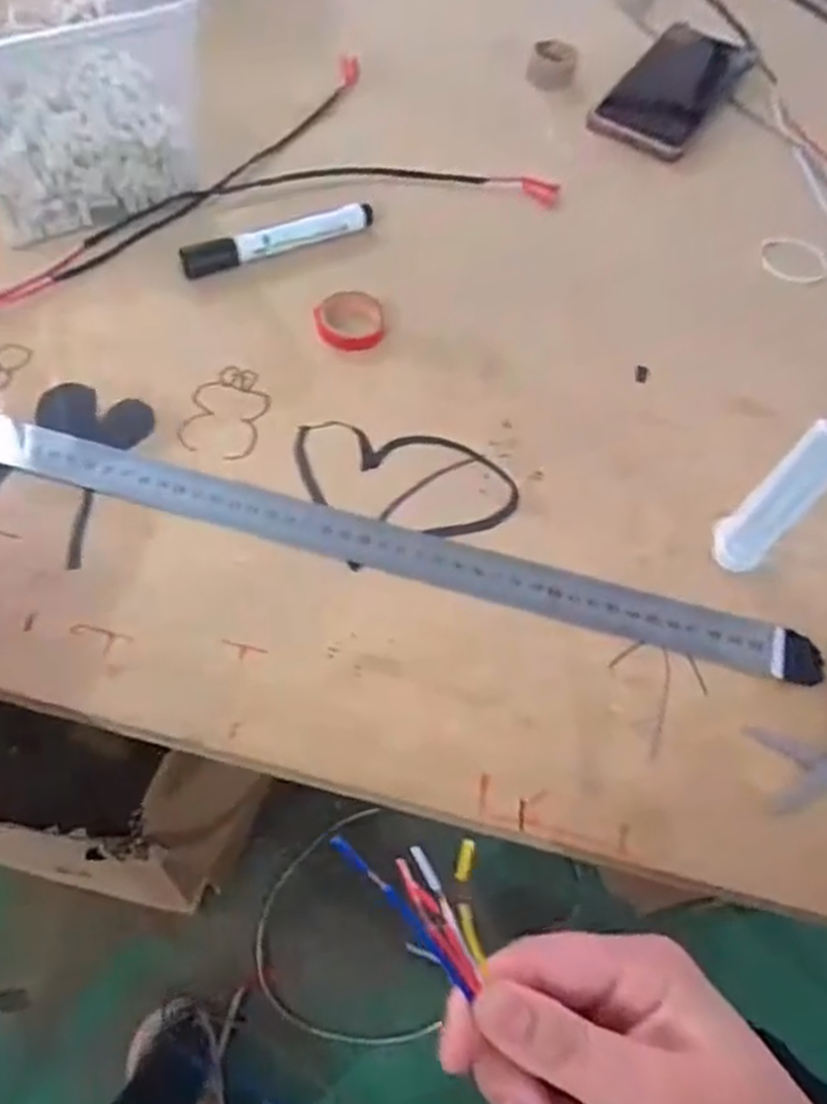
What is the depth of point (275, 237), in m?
0.497
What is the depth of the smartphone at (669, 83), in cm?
62.2
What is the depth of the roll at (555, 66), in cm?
62.0
